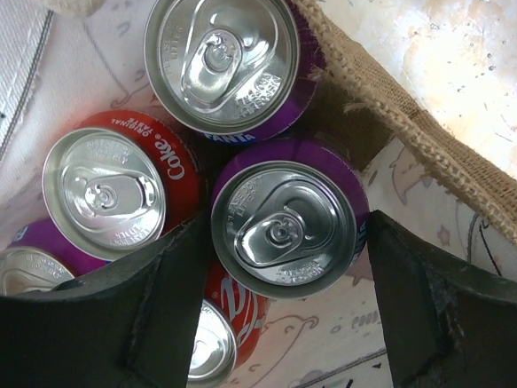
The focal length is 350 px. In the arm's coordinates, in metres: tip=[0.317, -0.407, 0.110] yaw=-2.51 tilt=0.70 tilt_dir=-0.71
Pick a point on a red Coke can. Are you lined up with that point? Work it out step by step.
Red Coke can: pixel (106, 197)
Going straight down, the gripper lands at: (290, 220)
Offset right in the image ≈ -0.066 m
Offset up in the image ≈ 0.015 m
Image right, in the arm's axes = (cos(yaw), sin(yaw)) = (cos(-2.51), sin(-2.51)) = (-0.807, -0.590)
Image up, in the arm's axes = (-sin(yaw), cos(yaw)) = (0.590, -0.807)
Move = offset right · image right + offset up · image up = -0.066 · (-0.807, -0.590) + 0.015 · (0.590, -0.807) = (0.062, 0.027) m
Goal = tip + move = (0.317, -0.407) + (0.062, 0.027) = (0.379, -0.380) m
Length of the move = √(0.062² + 0.027²) = 0.068 m
Lined up (within 0.02 m)? 0.068 ≥ 0.02, so no
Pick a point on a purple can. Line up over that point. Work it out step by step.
Purple can: pixel (288, 228)
Going straight down, the gripper lands at: (290, 220)
Offset right in the image ≈ 0.004 m
Offset up in the image ≈ 0.006 m, after correcting for the viewing angle (in raw pixels, the point is below the landing spot)
Image right, in the arm's axes = (cos(yaw), sin(yaw)) = (cos(-2.51), sin(-2.51)) = (-0.807, -0.590)
Image up, in the arm's axes = (-sin(yaw), cos(yaw)) = (0.590, -0.807)
Move = offset right · image right + offset up · image up = 0.004 · (-0.807, -0.590) + 0.006 · (0.590, -0.807) = (0.000, -0.007) m
Goal = tip + move = (0.317, -0.407) + (0.000, -0.007) = (0.317, -0.414) m
Length of the move = √(0.000² + (-0.007)²) = 0.007 m
Already lined up (within 0.02 m)? 0.007 < 0.02, so yes
